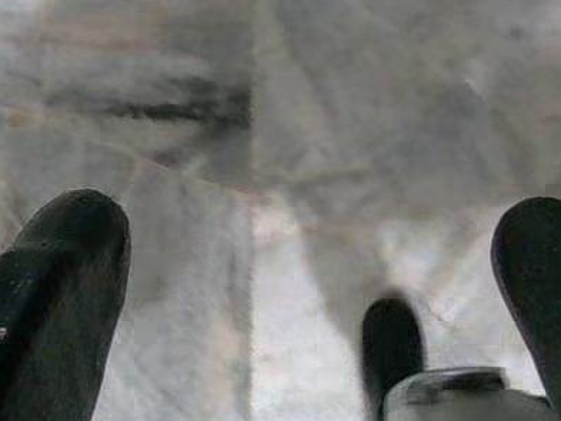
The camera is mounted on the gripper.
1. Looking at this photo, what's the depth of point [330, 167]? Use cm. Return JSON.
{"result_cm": 68.0}
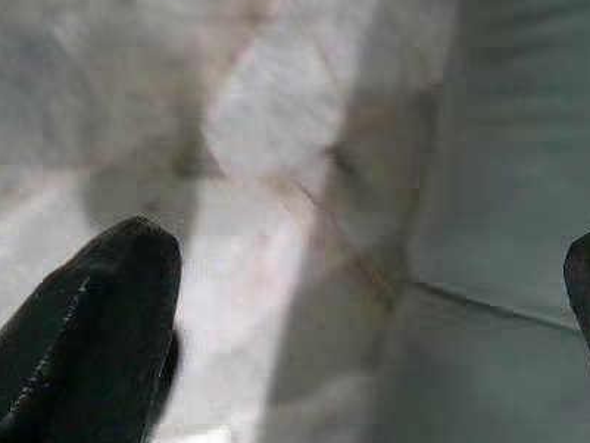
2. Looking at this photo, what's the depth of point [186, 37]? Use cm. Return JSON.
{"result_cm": 68.4}
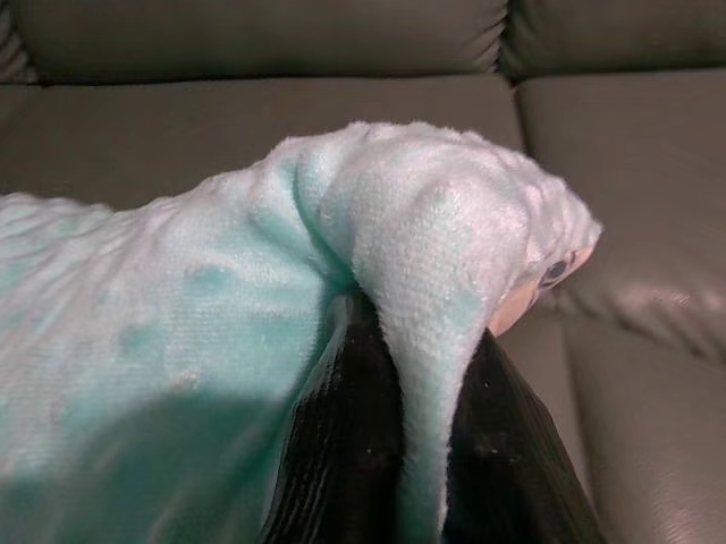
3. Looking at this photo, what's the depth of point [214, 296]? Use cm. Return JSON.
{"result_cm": 10.7}
